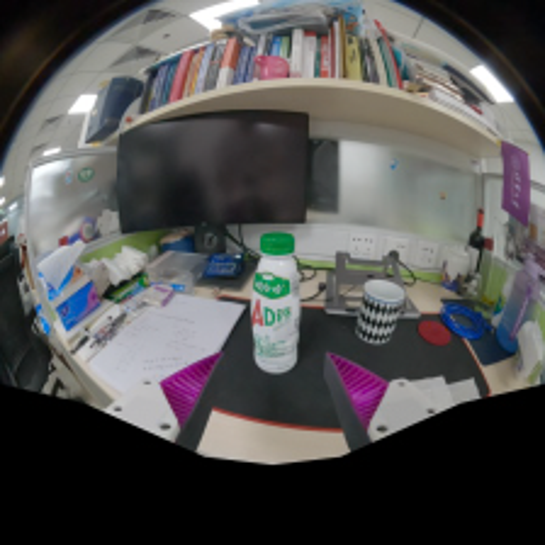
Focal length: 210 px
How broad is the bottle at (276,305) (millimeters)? Around 55 mm.
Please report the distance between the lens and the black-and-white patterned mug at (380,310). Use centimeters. Around 31.5 cm.
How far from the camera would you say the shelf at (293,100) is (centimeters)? Around 37.0 cm.
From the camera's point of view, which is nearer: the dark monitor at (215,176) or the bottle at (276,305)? The bottle.
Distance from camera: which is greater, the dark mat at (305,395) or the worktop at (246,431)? The dark mat.
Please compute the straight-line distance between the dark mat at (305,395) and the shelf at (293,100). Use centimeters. Around 57.4 cm.
